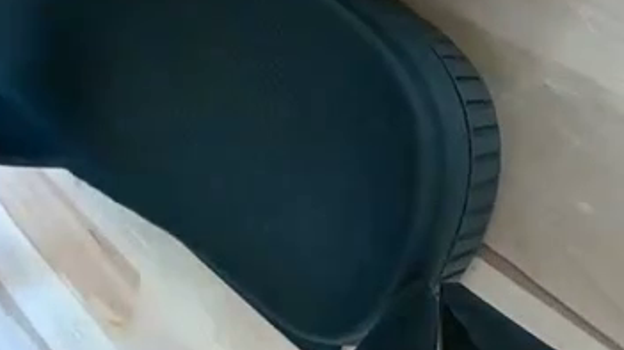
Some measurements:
How far back from the lens is pixel x=395, y=66? (in cm) Answer: 10.8
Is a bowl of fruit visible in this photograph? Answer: No, there is no bowl of fruit in view.
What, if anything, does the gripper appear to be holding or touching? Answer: The rim of a dark slide
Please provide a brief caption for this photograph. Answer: Dark slide with ribbed edge on pale wood
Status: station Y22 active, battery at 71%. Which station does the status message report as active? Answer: The status message reports that station Y22 is active.
Please tell me the depth of the black slide at pixel x=239, y=123 as seen from the camera. (in cm) Answer: 13.6
